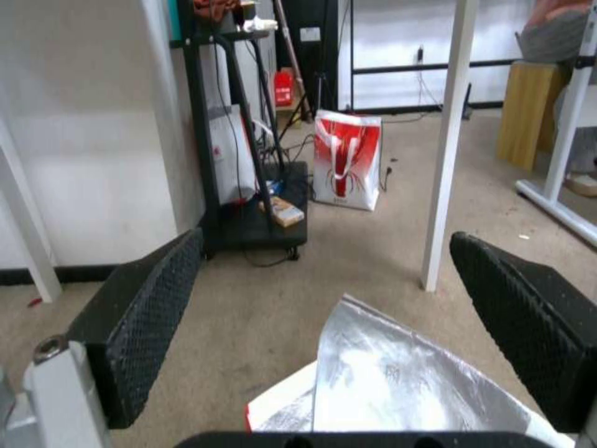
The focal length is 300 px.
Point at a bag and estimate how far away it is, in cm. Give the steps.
Pixel: (347, 139)
Endpoints: (314, 159), (379, 161)
Apparent span = sqrt((379 - 314)^2 + (161 - 159)^2) = 65 px
True span: about 28.0 cm
Depth = focal length * true span / apparent span = 300 * 28.0 / 65 = 129.2 cm
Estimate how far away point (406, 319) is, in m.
0.822
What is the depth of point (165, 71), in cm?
89.4
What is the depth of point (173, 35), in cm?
92.6
